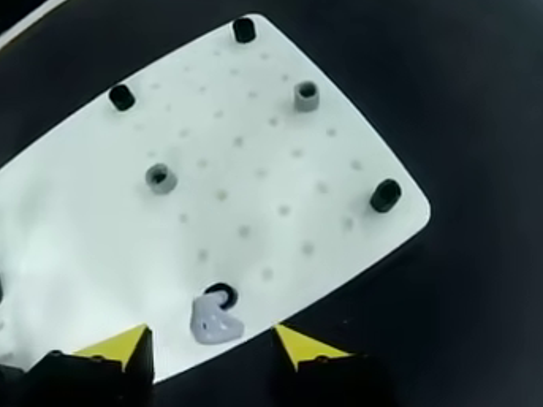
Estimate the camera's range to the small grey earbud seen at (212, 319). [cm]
10.1 centimeters

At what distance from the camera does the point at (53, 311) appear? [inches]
5.3 inches

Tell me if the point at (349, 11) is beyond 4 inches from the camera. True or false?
True

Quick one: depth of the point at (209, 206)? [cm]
14.7 centimeters

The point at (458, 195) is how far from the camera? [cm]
14.8 centimeters

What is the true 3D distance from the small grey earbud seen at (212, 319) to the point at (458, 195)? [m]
0.127 meters

